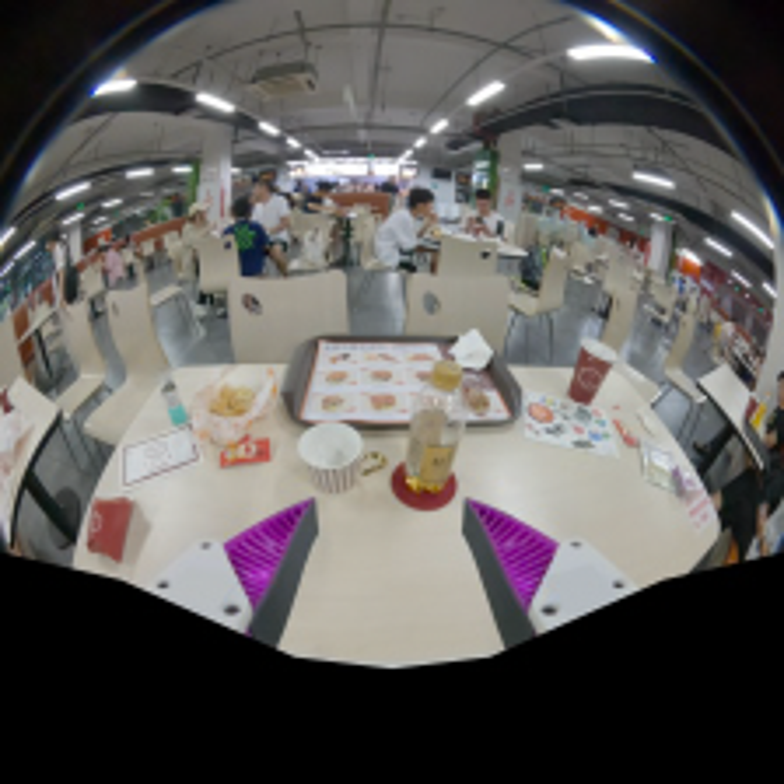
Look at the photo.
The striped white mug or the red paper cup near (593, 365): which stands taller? the red paper cup
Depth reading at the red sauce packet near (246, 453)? 40.8 centimeters
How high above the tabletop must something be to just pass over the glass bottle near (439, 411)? 18.0 centimeters
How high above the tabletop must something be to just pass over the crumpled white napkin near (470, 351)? 4.6 centimeters
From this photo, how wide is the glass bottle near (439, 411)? 5.7 centimeters
